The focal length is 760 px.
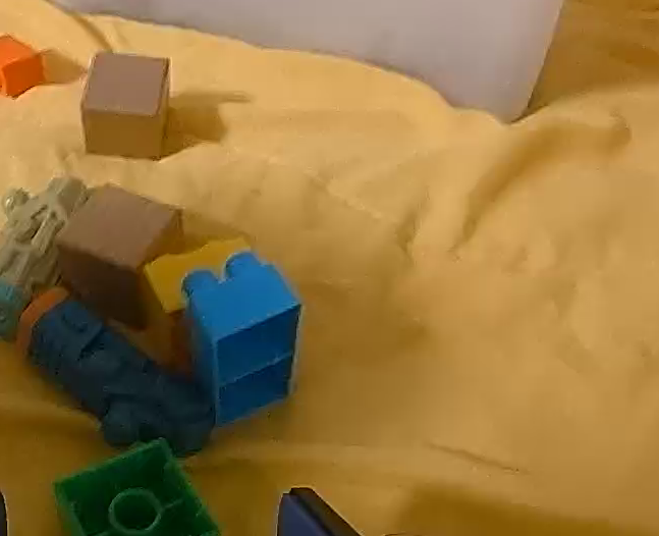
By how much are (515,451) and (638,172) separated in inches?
5.45

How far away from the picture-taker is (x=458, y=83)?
1.007ft

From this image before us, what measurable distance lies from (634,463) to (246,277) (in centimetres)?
12.9

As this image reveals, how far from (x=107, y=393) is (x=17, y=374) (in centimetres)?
3.5

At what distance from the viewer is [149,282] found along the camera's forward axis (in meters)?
0.204

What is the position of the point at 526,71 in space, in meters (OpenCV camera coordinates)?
(0.083, -0.079, 0.297)

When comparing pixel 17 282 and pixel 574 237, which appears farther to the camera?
pixel 574 237

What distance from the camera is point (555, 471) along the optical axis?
0.206 metres

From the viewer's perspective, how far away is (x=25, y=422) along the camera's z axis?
0.195 meters

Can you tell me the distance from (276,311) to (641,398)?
0.414 ft

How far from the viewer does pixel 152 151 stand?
27.1 centimetres

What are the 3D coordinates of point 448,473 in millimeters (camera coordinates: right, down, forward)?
(34, 55, 201)

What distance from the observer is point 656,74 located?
348mm

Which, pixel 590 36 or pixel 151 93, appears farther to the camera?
pixel 590 36

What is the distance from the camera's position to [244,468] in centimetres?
19.7

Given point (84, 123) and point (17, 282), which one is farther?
point (84, 123)

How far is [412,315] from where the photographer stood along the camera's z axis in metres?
0.237

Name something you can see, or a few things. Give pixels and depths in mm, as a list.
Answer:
- tan cube (125, 103): 257 mm
- yellow cloth (510, 295): 246 mm
- green square block (135, 524): 173 mm
